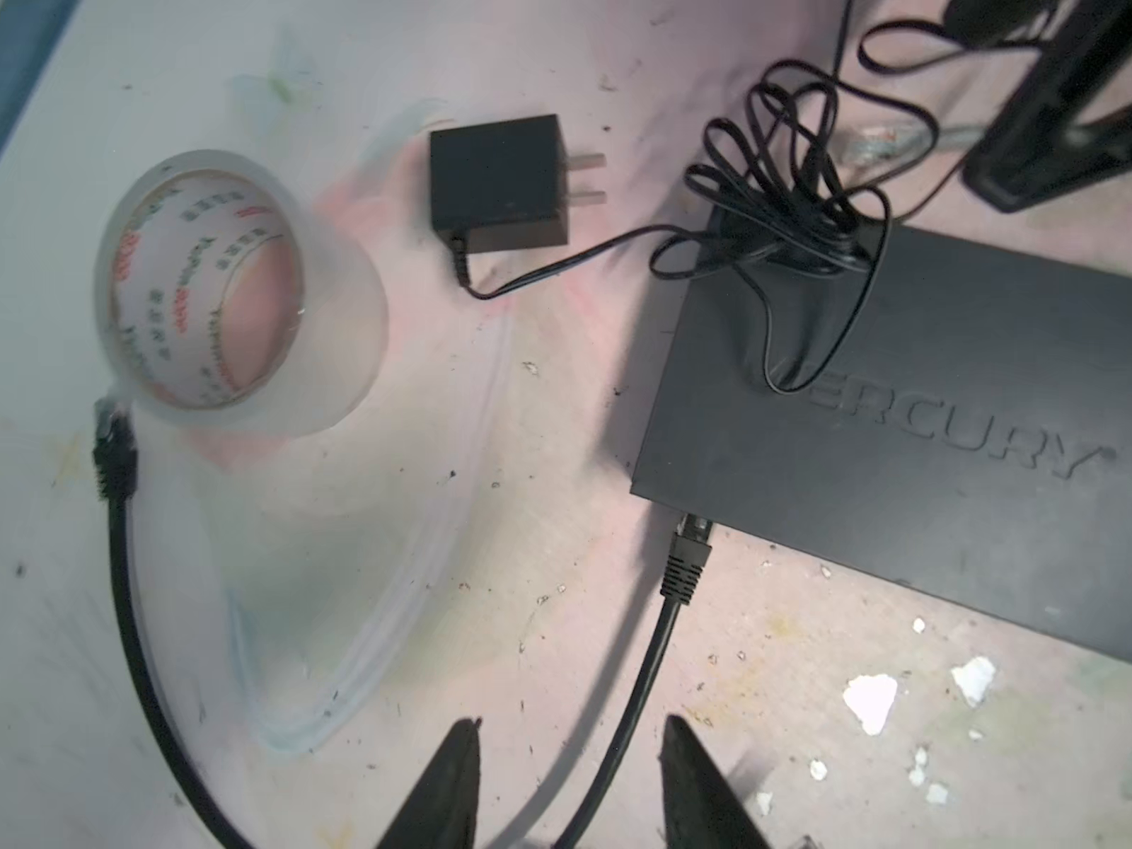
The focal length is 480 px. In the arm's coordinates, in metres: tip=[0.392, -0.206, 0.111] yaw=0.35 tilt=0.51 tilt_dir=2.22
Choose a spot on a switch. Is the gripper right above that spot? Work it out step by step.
Switch: pixel (934, 441)
Where the gripper would land: (601, 603)
Gap right in the image ≈ 0.108 m
Gap up in the image ≈ 0.059 m
Image right, in the arm's axes = (cos(yaw), sin(yaw)) = (cos(0.35), sin(0.35)) = (0.939, 0.343)
Image up, in the arm's axes = (-sin(yaw), cos(yaw)) = (-0.343, 0.939)
Move = gap right · image right + gap up · image up = 0.108 · (0.939, 0.343) + 0.059 · (-0.343, 0.939) = (0.081, 0.092) m
New position = tip + move = (0.392, -0.206) + (0.081, 0.092) = (0.473, -0.114) m
Length of the move = √(0.081² + 0.092²) = 0.123 m
Lined up (within 0.02 m)? 0.123 ≥ 0.02, so no
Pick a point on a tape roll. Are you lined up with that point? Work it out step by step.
Tape roll: pixel (235, 294)
Where the gripper would land: (601, 603)
Gap right in the image ≈ -0.166 m
Gap up in the image ≈ 0.126 m
Image right, in the arm's axes = (cos(yaw), sin(yaw)) = (cos(0.35), sin(0.35)) = (0.939, 0.343)
Image up, in the arm's axes = (-sin(yaw), cos(yaw)) = (-0.343, 0.939)
Move = gap right · image right + gap up · image up = -0.166 · (0.939, 0.343) + 0.126 · (-0.343, 0.939) = (-0.199, 0.061) m
New position = tip + move = (0.392, -0.206) + (-0.199, 0.061) = (0.193, -0.145) m
Length of the move = √((-0.199)² + 0.061²) = 0.208 m
Lined up (within 0.02 m)? 0.208 ≥ 0.02, so no
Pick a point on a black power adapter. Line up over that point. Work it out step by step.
Black power adapter: pixel (496, 181)
Where the gripper would land: (601, 603)
Gap right in the image ≈ -0.035 m
Gap up in the image ≈ 0.147 m
Image right, in the arm's axes = (cos(yaw), sin(yaw)) = (cos(0.35), sin(0.35)) = (0.939, 0.343)
Image up, in the arm's axes = (-sin(yaw), cos(yaw)) = (-0.343, 0.939)
Move = gap right · image right + gap up · image up = -0.035 · (0.939, 0.343) + 0.147 · (-0.343, 0.939) = (-0.083, 0.126) m
New position = tip + move = (0.392, -0.206) + (-0.083, 0.126) = (0.309, -0.080) m
Length of the move = √((-0.083)² + 0.126²) = 0.151 m
Already lined up (within 0.02 m)? 0.151 ≥ 0.02, so no
